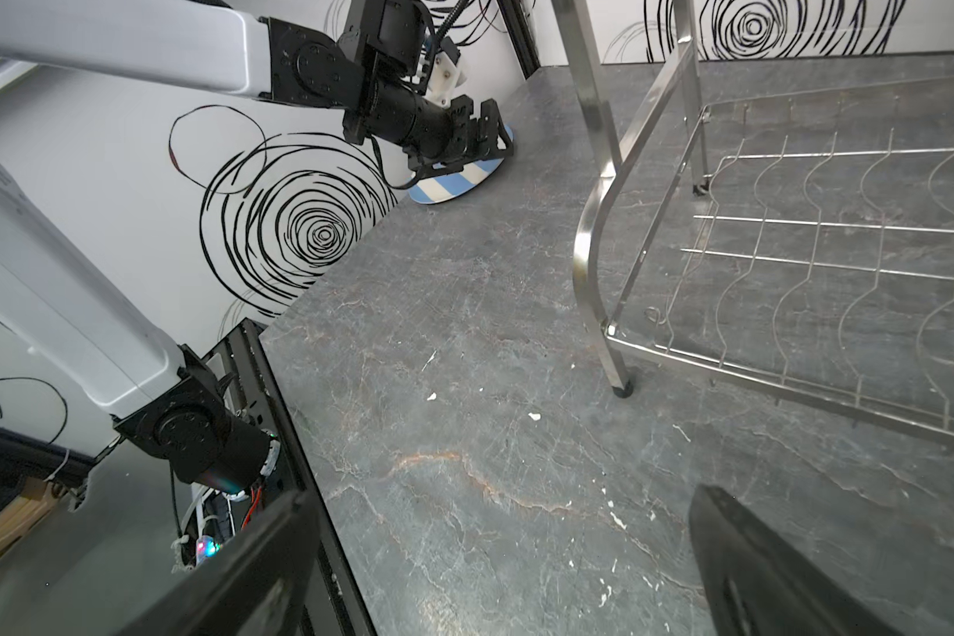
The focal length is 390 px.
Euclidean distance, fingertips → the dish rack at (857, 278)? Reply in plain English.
Distance from the fingertips to the dish rack at (857, 278): 34.3 cm.
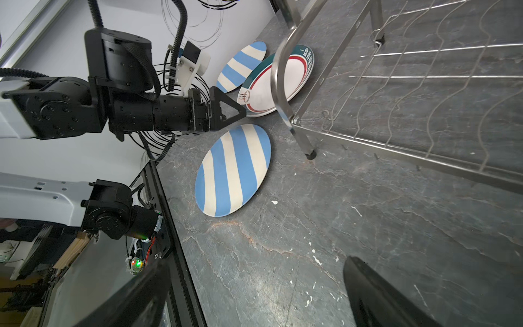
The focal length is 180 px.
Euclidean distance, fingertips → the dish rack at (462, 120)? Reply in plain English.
Distance from the fingertips to the dish rack at (462, 120): 27.4 cm.
